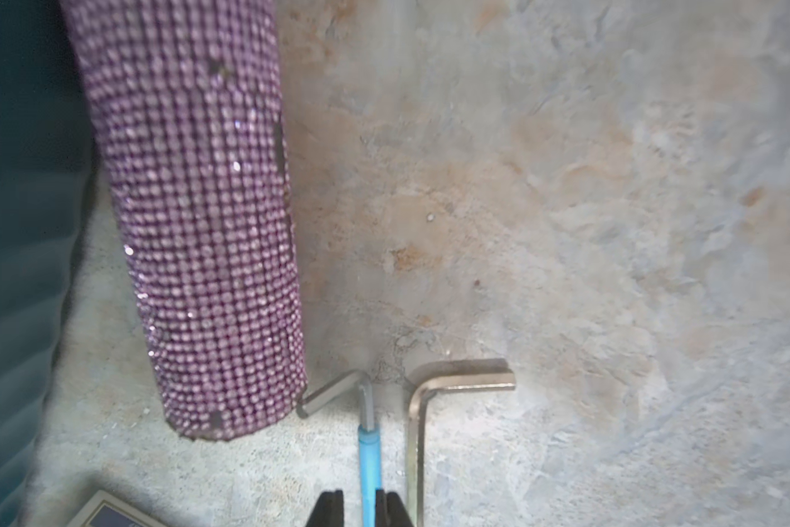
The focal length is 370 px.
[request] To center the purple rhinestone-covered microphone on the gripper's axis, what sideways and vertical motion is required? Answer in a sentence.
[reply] Aiming the tool tip at the purple rhinestone-covered microphone without moving forward requires 31 millimeters to the left and 69 millimeters up.
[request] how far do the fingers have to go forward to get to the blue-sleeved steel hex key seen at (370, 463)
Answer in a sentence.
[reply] The forward distance from the fingertips along the tool axis to the blue-sleeved steel hex key seen at (370, 463) is 20 millimeters.
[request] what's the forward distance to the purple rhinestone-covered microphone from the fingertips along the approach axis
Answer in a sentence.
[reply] The remaining forward travel before the fingers are even with the purple rhinestone-covered microphone is 8 millimeters.
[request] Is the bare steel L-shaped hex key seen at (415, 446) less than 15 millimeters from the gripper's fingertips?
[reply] No.
